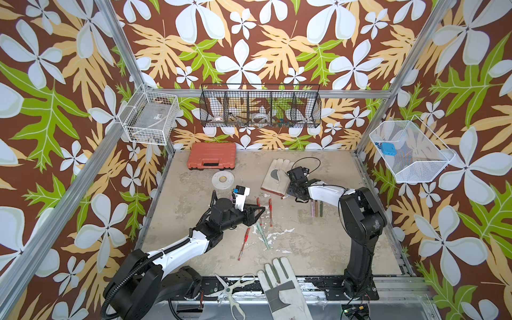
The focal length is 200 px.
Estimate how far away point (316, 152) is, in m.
1.220
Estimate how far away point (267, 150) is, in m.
1.274
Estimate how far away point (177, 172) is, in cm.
112.9
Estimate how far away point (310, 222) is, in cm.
93.5
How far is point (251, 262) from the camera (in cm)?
82.8
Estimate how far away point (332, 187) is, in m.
0.650
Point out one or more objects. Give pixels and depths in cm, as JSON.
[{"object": "red gel pen", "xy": [270, 206], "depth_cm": 97.8}, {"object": "red plastic tool case", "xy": [201, 156], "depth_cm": 112.9}, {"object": "white tape roll in basket", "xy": [260, 118], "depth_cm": 110.0}, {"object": "red gel pen", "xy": [248, 230], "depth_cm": 90.7}]
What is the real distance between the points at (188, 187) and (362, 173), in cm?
100.2
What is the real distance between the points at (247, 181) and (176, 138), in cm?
51.5
